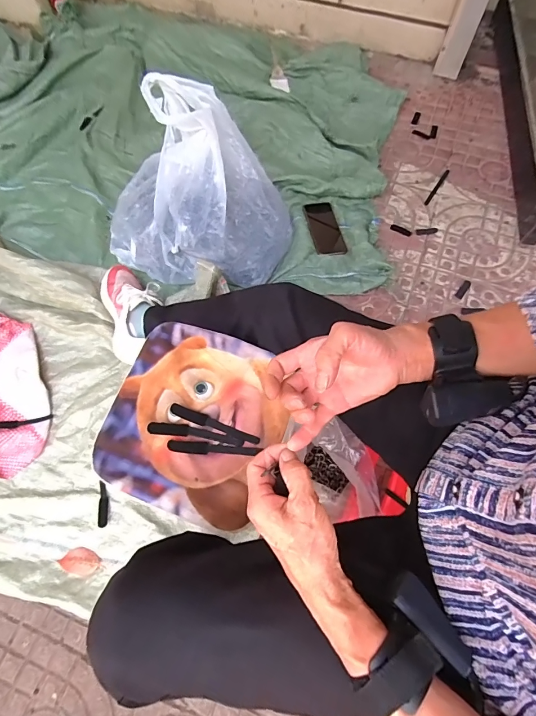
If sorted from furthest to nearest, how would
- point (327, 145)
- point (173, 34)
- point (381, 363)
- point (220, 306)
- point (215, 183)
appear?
point (173, 34)
point (327, 145)
point (215, 183)
point (220, 306)
point (381, 363)

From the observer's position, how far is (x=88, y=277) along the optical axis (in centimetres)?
87.1

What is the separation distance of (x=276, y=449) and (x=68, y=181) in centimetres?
106.7

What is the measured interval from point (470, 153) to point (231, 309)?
977 mm

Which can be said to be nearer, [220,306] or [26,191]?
[220,306]

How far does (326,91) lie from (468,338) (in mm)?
1111

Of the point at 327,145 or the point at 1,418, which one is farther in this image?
the point at 327,145

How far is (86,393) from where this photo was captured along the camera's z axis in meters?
0.814

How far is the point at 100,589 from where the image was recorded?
2.221 feet

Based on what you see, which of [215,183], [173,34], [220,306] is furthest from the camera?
[173,34]

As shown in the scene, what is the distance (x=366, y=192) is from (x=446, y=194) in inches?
9.05

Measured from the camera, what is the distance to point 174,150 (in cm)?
84.6

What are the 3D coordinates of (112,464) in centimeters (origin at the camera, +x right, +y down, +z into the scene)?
(-21.6, 14.8, 51.6)

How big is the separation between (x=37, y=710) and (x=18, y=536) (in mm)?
282

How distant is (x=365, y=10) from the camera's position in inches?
45.66

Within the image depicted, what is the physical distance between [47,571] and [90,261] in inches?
26.94

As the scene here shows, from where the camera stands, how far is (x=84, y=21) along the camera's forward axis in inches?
48.28

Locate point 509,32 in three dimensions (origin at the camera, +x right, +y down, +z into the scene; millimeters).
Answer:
(679, -911, 1041)

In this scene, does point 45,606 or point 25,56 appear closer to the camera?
point 45,606

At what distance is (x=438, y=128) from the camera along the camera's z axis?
1131 millimetres

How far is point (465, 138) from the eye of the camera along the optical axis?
1126 mm

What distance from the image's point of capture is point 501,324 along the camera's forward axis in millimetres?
321

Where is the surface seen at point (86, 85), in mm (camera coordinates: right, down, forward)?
(-560, -840, 1148)
